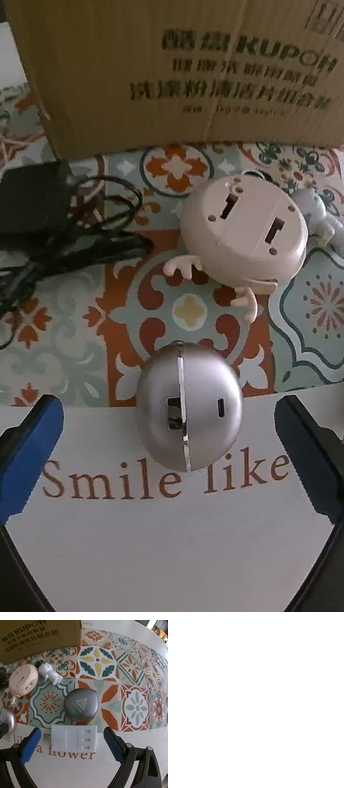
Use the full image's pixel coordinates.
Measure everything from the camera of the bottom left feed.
From the grey earbud case at (81,705), how far is the white USB hub at (74,739) (mm)?
Answer: The 3D distance between the grey earbud case at (81,705) and the white USB hub at (74,739) comes to 56 mm.
Jaw opening for the grey earbud case at (81,705) (mm)?
Answer: The width across the grey earbud case at (81,705) works out to 53 mm.
Depth estimate for the grey earbud case at (81,705), please. Give it in mm.
Answer: The image puts the grey earbud case at (81,705) at a depth of 123 mm.
